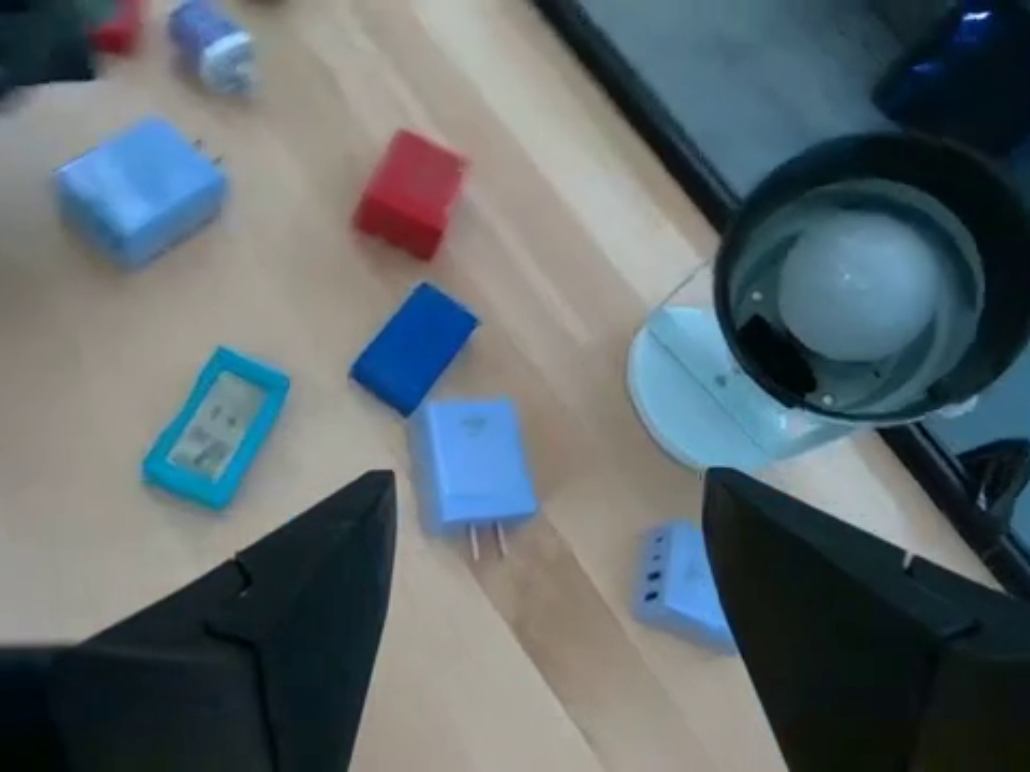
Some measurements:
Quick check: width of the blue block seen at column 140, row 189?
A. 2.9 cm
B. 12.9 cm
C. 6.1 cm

C

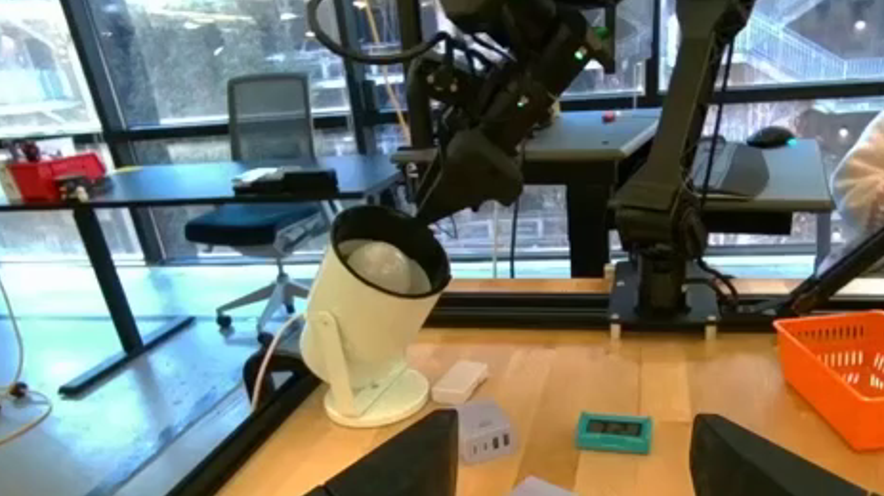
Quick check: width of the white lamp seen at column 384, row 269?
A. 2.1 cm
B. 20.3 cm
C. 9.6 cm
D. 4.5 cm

C

